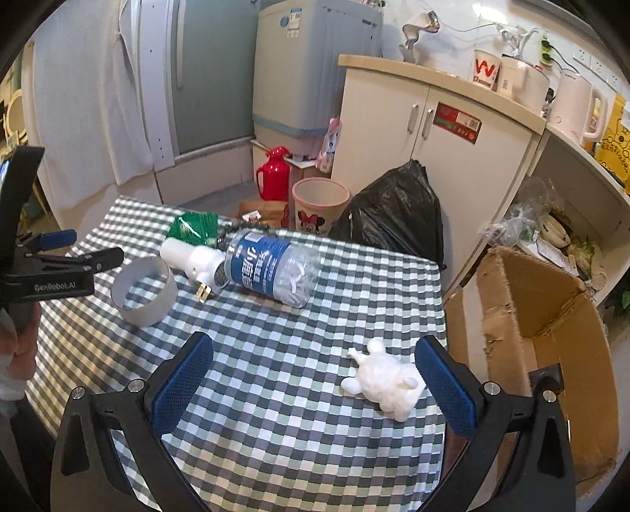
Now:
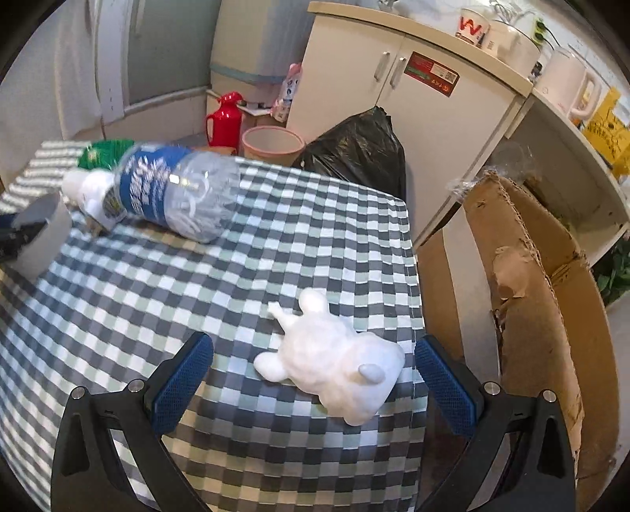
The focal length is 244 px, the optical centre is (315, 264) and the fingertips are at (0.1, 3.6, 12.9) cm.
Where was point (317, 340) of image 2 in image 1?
[379, 366]
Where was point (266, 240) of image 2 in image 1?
[340, 304]
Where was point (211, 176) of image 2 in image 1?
[306, 264]
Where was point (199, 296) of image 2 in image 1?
[300, 345]
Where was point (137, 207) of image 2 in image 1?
[247, 282]
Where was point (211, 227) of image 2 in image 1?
[304, 297]
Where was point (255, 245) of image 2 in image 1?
[333, 308]
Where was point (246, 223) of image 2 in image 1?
[325, 292]
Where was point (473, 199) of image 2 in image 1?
[482, 268]
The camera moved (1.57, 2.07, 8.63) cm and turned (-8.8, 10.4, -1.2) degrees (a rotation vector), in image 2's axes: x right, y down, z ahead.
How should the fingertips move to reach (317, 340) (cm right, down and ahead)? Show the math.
In image 1: (379, 366)
Lens distortion: too large to triangulate
Depth: about 10.9 cm
Right of the camera = (x - centre x) * depth / focal length = (317 - 315) * 10.9 / 244 = 0.1 cm
Down from the camera = (y - centre y) * depth / focal length = (340 - 264) * 10.9 / 244 = 3.4 cm
From the fingertips = (right, down, depth) - fingertips = (0.1, 3.4, 10.9) - (0.1, 3.6, 12.9) = (0.0, -0.2, -2.0) cm
Between the fingers? yes
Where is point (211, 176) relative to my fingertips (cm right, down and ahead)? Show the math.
In image 1: (306, 264)
Lens distortion: too large to triangulate
Depth: about 13.6 cm
Right of the camera: about -6.5 cm
Down from the camera: about -5.5 cm
From the fingertips = (right, down, depth) - fingertips = (-6.5, -5.5, 13.6) - (0.1, 3.6, 12.9) = (-6.6, -9.1, 0.7) cm
Between the fingers? no
